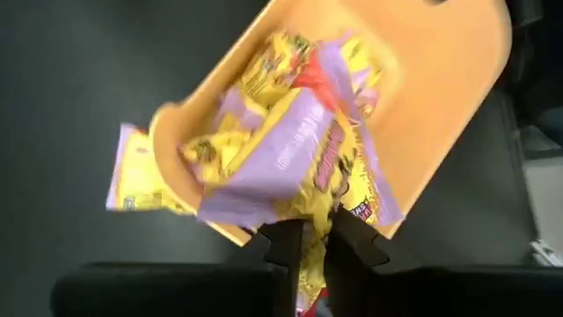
(1) Can you tell how far the spot at pixel (481, 173) is from the camera?
Solution: 37.6 cm
(2) Depth of the spot at pixel (7, 101) from the viewer?
Solution: 25.9 cm
(3) How far apart, point to point, are the spot at pixel (223, 261) and the spot at pixel (481, 173)?
Solution: 34.8 cm
(4) I'm trying to figure out if the spot at pixel (188, 54) or the spot at pixel (530, 173) is closer to the camera. Which?
Solution: the spot at pixel (188, 54)
(5) For this photo, is the spot at pixel (528, 217) or the spot at pixel (258, 303) closer to the camera?
Solution: the spot at pixel (258, 303)
(6) What's the range from the camera to the spot at pixel (223, 261)?
Solution: 30.8 cm
(7) how far away is the spot at pixel (7, 101) from the spot at pixel (530, 173)
Solution: 62.1 cm
